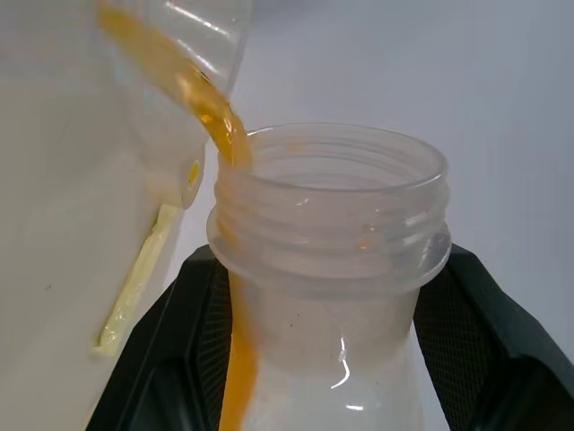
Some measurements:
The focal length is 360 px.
- Judge whether point (493, 400) lies more than 0.03 m away from the camera. Yes or no?
- yes
- Report the depth value at point (453, 250). In m, please.
- approx. 0.076 m
- Judging from the image, how far is point (448, 416) from point (453, 250)? In m, please.
- approx. 0.034 m
- Between point (246, 253) and point (456, 259), how far is it? In m, please.
- approx. 0.044 m
- Tell me how far into the scene point (260, 297) sits, measured from the camera. In m, please.
- approx. 0.073 m
- Depth estimate for point (456, 259), please. In m, please.
- approx. 0.074 m
- Q: distance between point (449, 247) and point (260, 297)? In m, please.
- approx. 0.043 m
- I need to know: is point (449, 247) over 0.2 m from the camera? Yes or no?
- no
